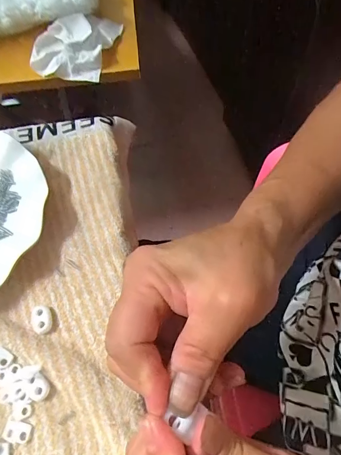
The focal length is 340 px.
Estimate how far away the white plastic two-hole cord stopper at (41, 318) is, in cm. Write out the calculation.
Edges: (41, 305), (41, 334)
Physical size ≈ 2.4 cm
Size in pixels = 334 − 305 = 29 px
Distance from the camera = focal length × physical size ÷ size in pixels = 340 × 2.4 ÷ 29 = 28.1 cm
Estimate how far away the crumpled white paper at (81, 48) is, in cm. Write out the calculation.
Edges: (33, 43), (114, 43)
Physical size ≈ 9.8 cm
Size in pixels = 114 − 33 = 81 px
Distance from the camera = focal length × physical size ÷ size in pixels = 340 × 9.8 ÷ 81 = 41.1 cm
